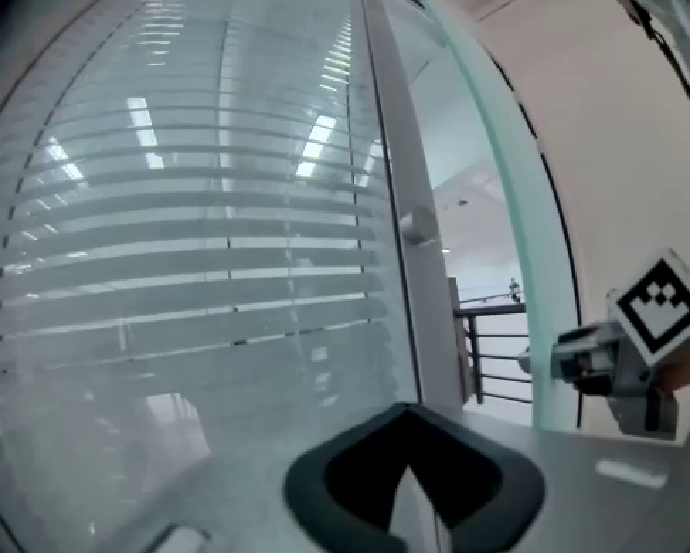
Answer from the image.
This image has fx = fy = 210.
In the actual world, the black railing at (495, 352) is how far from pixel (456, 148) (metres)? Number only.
1.705
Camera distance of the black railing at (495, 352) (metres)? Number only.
1.297
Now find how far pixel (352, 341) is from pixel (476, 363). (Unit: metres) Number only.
1.685
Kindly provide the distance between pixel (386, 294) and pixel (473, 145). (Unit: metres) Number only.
1.842
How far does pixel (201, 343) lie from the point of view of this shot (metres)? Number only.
0.113
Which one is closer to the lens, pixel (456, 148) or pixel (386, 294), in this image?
pixel (386, 294)
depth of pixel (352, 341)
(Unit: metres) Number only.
0.147
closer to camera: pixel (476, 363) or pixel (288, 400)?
pixel (288, 400)
